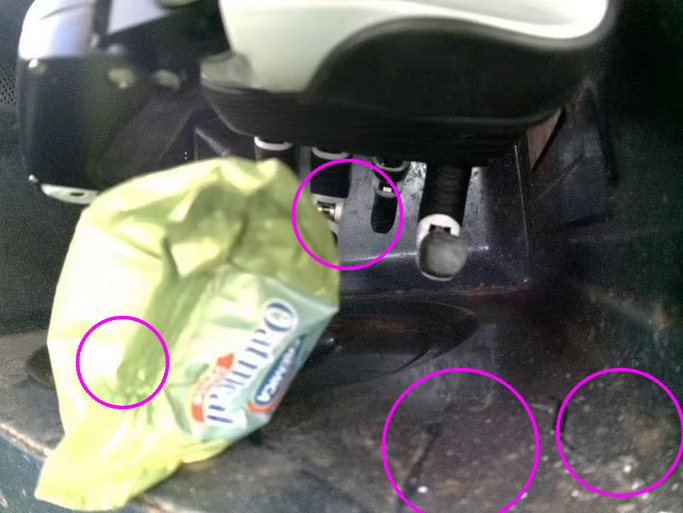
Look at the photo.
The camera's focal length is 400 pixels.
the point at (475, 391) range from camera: 8.5 centimetres
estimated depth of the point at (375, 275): 29.7 centimetres
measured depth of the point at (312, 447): 6.6 centimetres
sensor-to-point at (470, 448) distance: 6.0 centimetres
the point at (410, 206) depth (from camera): 29.4 centimetres
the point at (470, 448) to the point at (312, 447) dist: 2.8 centimetres
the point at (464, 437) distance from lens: 6.4 centimetres
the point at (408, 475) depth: 5.4 centimetres
